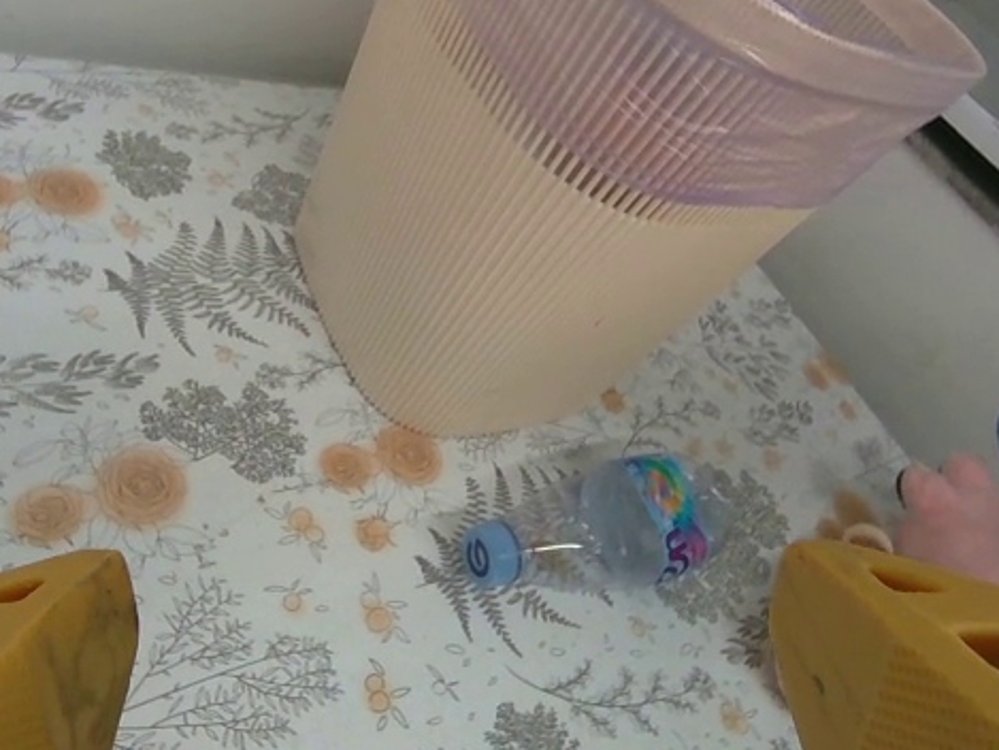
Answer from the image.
Which way would a fan aimed from the blue cap at [490, 546] at the bottle at [642, 520] push the air, left or right as seen by the camera?
=> Right.
If one person said the pink plush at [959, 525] is left of the bottle at [642, 520] and another said the bottle at [642, 520] is left of the pink plush, which claim would be right, the first claim or the second claim?
=> The second claim.
Which way does the fern-print table cover at [45, 344] travel if it's shoved outward, away from the photo's middle, right or left?
=> Left.
Assuming the lens faces north, is the blue cap at [490, 546] west or east of the pink plush?
=> West.
Once the photo is flipped left to right, which side of the frame holds the fern-print table cover at [45, 344], right or left?
=> Right.
